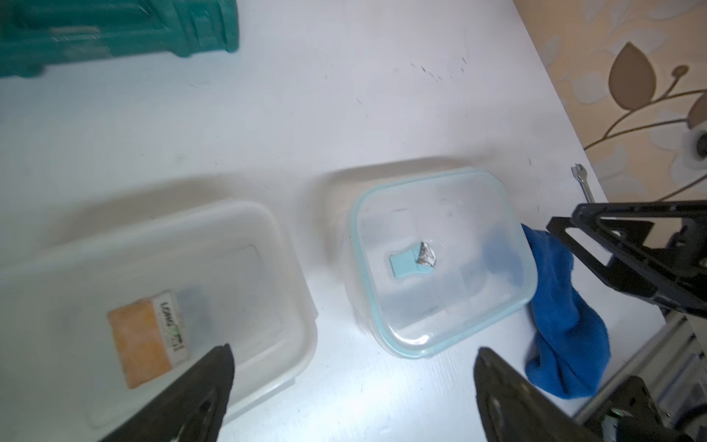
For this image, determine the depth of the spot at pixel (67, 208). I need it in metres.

The spot at pixel (67, 208) sits about 0.194 m away.

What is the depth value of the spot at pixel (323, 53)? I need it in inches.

The camera is 12.6 in from the spot at pixel (323, 53).

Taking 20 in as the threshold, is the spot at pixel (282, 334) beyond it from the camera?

No.

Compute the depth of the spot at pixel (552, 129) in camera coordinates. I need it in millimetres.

455 mm from the camera.

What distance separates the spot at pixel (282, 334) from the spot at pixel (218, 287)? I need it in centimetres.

My estimate is 6.9 cm.

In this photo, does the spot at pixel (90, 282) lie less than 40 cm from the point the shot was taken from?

Yes.

